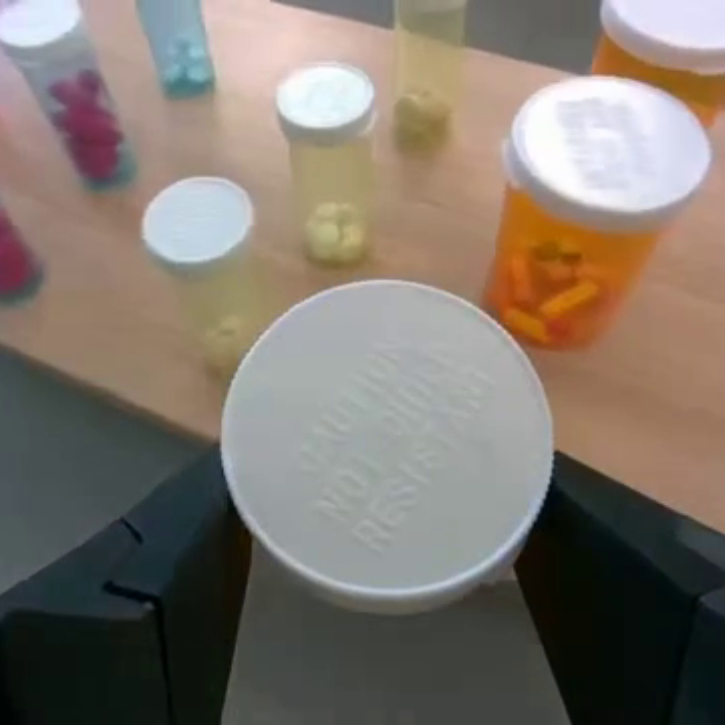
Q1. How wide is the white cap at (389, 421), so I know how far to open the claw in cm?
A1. 4.5 cm.

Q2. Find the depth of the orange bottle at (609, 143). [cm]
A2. 14.8 cm.

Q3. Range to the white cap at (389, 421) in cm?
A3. 8.9 cm.

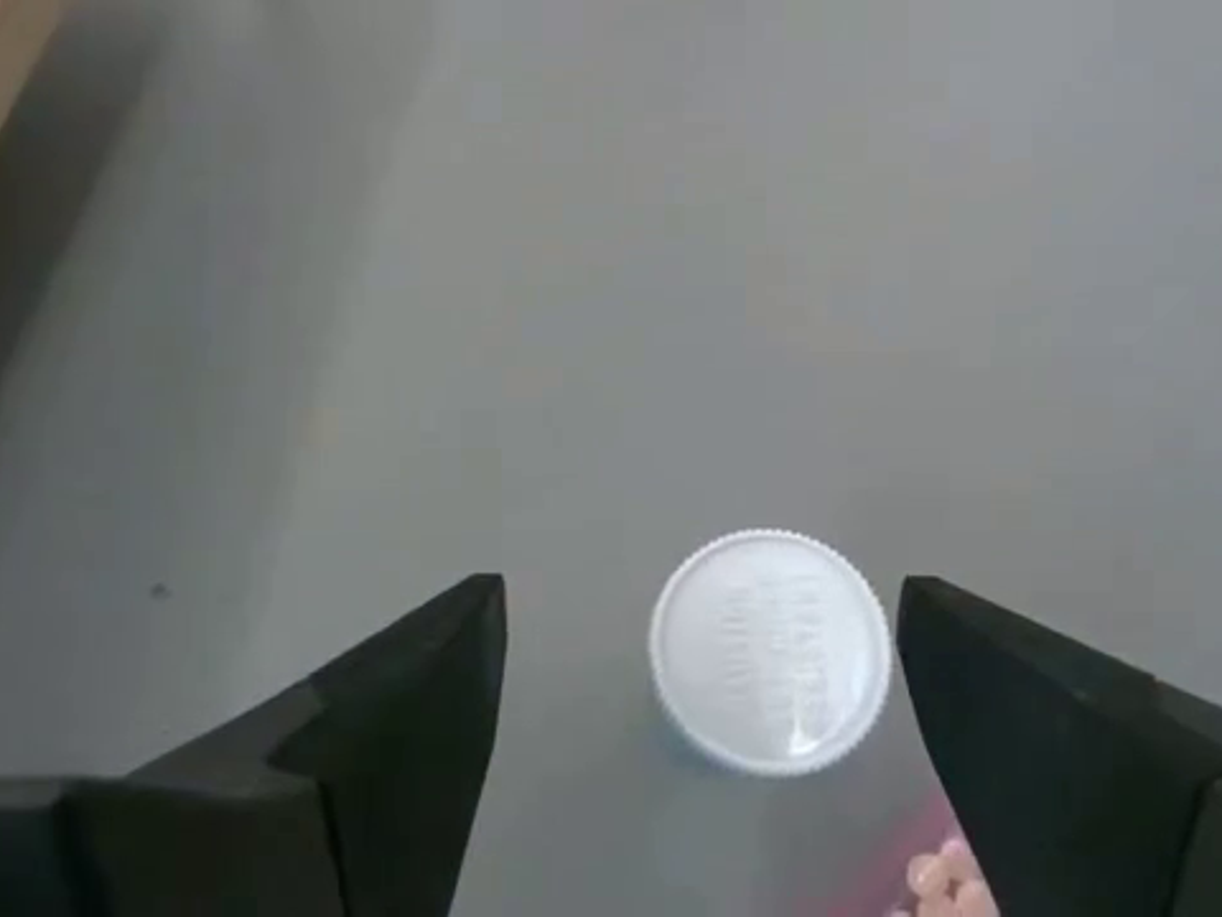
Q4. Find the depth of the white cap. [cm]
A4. 9.1 cm.

